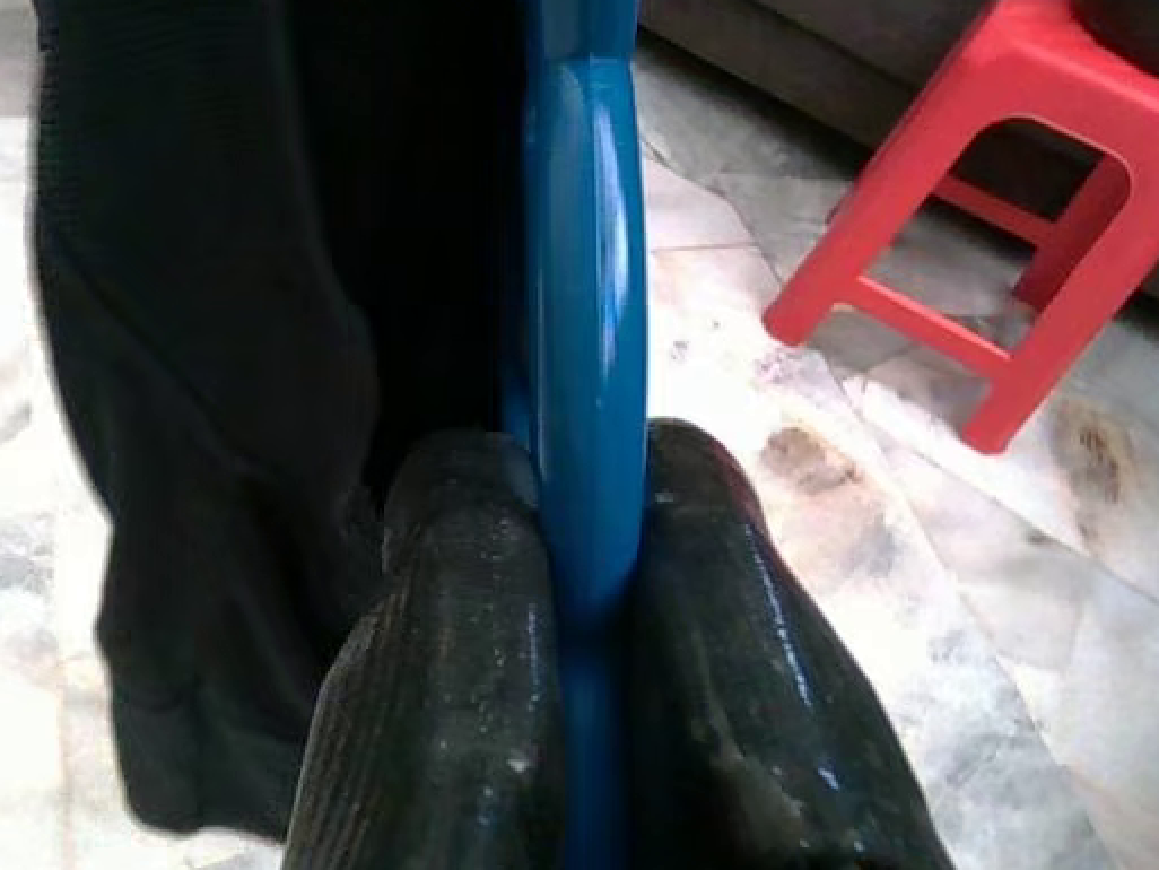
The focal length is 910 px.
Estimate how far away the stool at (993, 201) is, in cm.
95.8
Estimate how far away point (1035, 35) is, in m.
0.893
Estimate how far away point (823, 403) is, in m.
1.134
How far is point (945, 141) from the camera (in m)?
0.959
